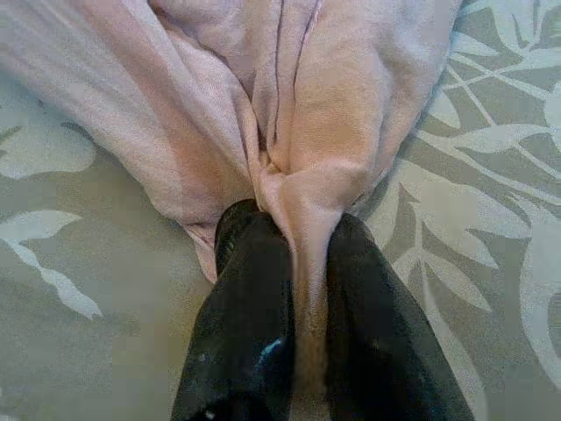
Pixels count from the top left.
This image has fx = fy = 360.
estimated depth of point x=158, y=53 (cm) ... 8.7
depth reading for point x=54, y=38 (cm) ... 8.8
point x=121, y=290 ↔ point x=17, y=53 distance (cm) ... 6.8
point x=121, y=290 observed depth (cm) ... 9.4
point x=143, y=220 z distance from camera (cm) ... 10.0
